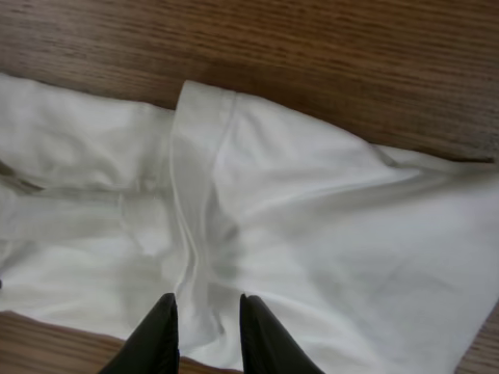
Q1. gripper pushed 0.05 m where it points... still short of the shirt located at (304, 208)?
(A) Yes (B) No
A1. A

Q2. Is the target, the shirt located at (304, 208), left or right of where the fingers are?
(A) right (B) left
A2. A

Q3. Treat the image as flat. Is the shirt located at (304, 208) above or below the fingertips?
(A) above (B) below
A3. A

